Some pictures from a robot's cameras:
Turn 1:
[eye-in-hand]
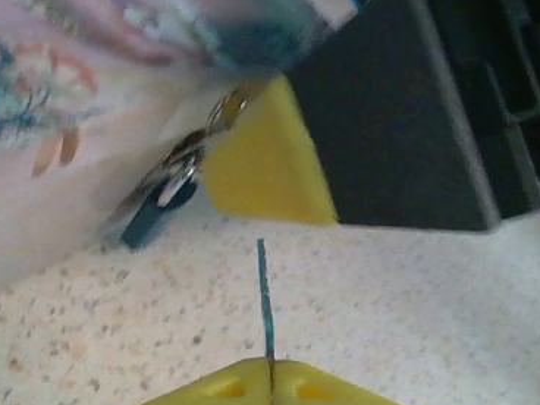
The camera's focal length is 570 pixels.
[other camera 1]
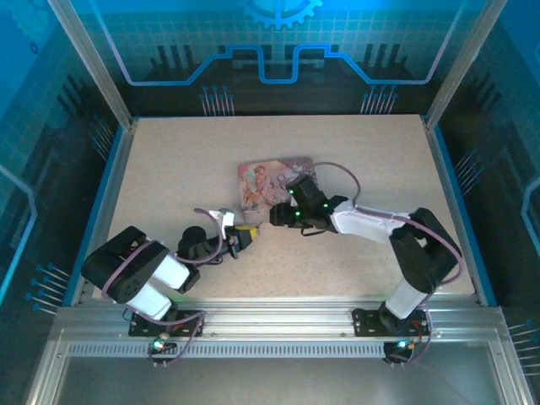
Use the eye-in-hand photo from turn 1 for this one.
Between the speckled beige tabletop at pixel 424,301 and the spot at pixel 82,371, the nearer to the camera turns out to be the spot at pixel 82,371.
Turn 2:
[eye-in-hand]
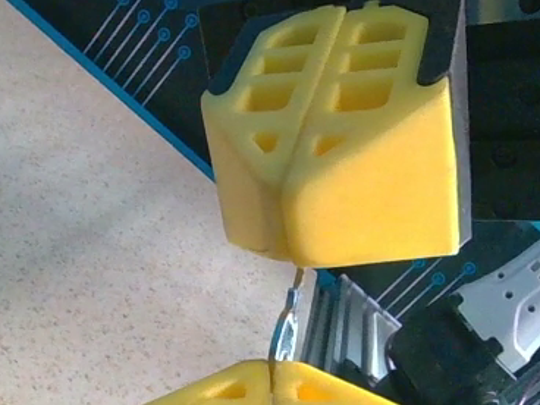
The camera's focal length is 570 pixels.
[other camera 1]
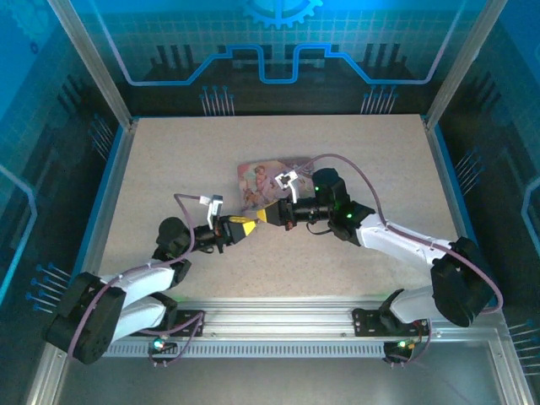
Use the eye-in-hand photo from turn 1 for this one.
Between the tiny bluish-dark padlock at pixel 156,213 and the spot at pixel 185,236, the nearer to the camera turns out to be the tiny bluish-dark padlock at pixel 156,213.
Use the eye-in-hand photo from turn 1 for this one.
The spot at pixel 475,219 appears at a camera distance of 12.0 centimeters.
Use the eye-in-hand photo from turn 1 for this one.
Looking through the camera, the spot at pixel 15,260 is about 16.1 centimeters away.
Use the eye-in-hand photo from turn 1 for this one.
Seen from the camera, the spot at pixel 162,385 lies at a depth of 19.4 centimeters.
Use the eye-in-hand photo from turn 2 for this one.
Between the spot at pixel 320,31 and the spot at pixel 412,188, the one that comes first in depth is the spot at pixel 412,188.
